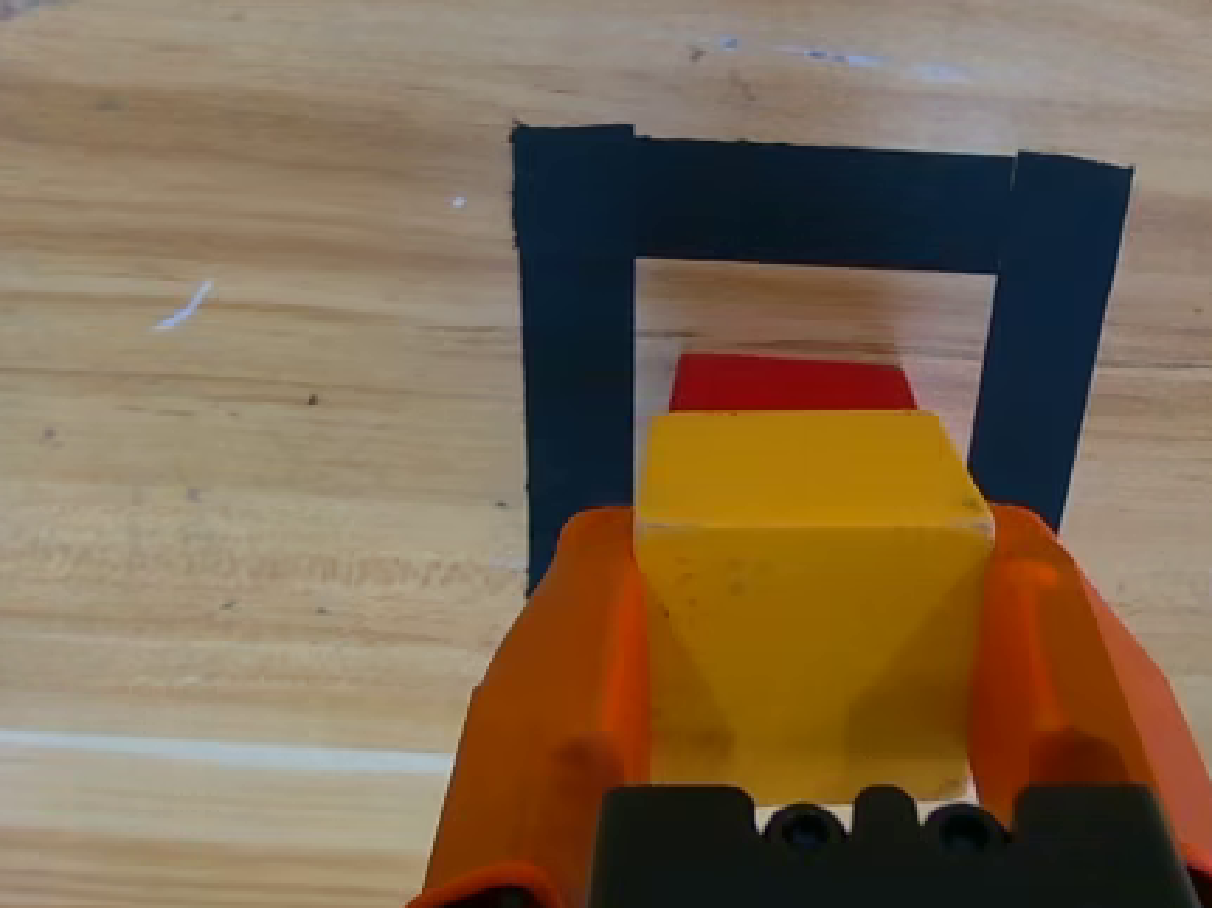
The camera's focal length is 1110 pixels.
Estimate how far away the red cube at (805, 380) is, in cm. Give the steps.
Physical size: about 4.1 cm
Opposite edges: (676, 380), (906, 380)
Size in the image = 906 - 676 = 230 px
Distance = focal length * physical size / size in the image = 1110 * 4.1 / 230 = 19.8 cm
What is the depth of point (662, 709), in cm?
13.6
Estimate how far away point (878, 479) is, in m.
0.134
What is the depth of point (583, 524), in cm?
13.6
